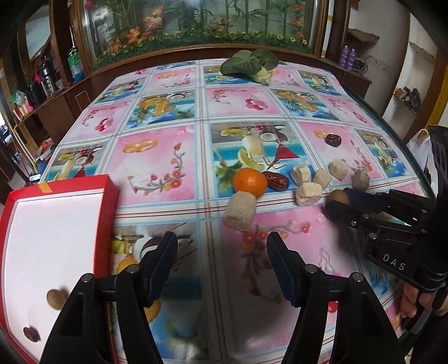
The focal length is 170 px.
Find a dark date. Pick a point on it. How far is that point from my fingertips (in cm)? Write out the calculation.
Where the fingertips would meet: pixel (221, 234), depth ≈ 13.1 cm
Dark date: pixel (277, 181), depth ≈ 16.6 cm
Forward = object depth - fingertip depth = 16.6 - 13.1 = 3.5 cm
Right of the fingertips ≈ 5.5 cm
Down from the fingertips ≈ -4.3 cm
Straight-line distance = √(forward² + right² + down²) = √(3.5² + 5.5² + (-4.3)²) = 7.8 cm
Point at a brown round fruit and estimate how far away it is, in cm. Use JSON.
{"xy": [338, 195], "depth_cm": 15.0}
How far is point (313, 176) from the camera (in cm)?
18.8
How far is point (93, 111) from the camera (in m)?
0.288
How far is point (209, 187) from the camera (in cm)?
17.8
